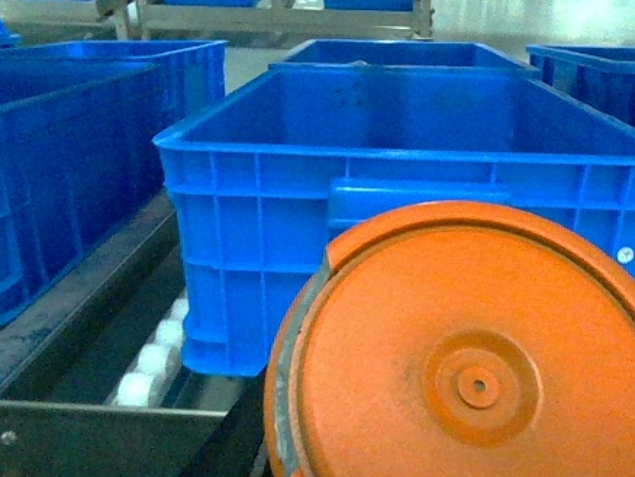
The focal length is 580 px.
depth from camera for the spot at pixel (479, 361)
Answer in centimeters.
Answer: 6.3 centimeters
the camera and the spot at pixel (629, 308) more than 10 centimeters apart?
Answer: no
How much distance separates the camera from the spot at pixel (624, 334) (centimeters)?
Answer: 6.3 centimeters
Can you tell if the spot at pixel (541, 289) is more than 10 centimeters away from the camera?
Answer: no
Estimate the extra distance from the camera to the spot at pixel (23, 371) compared with the spot at pixel (619, 476). Answer in centimeters.
Answer: 33.2 centimeters
Less than 40 centimeters between the lens and the spot at pixel (77, 209)?
Answer: no
